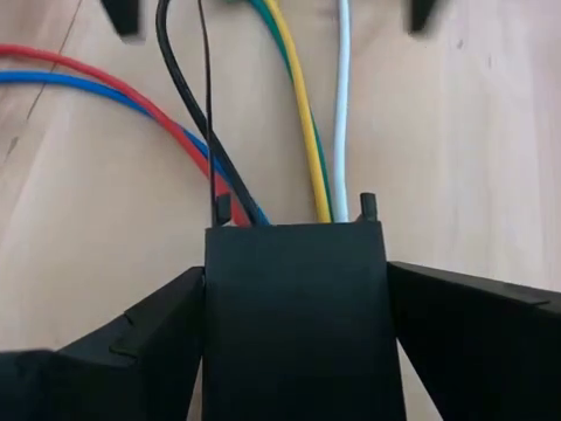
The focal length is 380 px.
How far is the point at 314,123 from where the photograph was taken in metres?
0.175

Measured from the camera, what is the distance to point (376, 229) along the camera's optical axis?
102 millimetres

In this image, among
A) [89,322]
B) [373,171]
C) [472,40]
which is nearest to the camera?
[89,322]

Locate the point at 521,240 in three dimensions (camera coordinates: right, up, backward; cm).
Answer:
(9.8, -1.2, -16.0)

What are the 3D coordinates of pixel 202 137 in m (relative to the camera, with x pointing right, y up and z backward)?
(-0.035, 0.033, -0.170)

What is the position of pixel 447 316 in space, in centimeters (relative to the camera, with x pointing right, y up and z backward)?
(3.4, -2.1, -7.9)

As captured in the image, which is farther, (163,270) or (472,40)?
(472,40)

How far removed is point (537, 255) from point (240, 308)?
0.130m

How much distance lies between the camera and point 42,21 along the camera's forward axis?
186mm

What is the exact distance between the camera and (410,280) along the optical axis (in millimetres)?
89

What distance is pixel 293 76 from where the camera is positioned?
6.86 inches

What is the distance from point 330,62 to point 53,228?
0.146m

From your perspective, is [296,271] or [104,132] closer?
[296,271]

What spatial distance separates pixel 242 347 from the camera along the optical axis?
92mm

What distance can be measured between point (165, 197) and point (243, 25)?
0.096 meters

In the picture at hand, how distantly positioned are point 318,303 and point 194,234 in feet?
0.253

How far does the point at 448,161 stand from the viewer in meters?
0.170

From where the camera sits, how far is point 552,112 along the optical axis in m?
0.178

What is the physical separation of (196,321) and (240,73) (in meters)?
0.131

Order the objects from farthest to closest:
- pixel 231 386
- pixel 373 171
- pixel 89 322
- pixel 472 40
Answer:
pixel 472 40, pixel 373 171, pixel 89 322, pixel 231 386

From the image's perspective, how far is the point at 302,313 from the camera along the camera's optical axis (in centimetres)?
9.5

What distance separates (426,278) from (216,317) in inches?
1.96
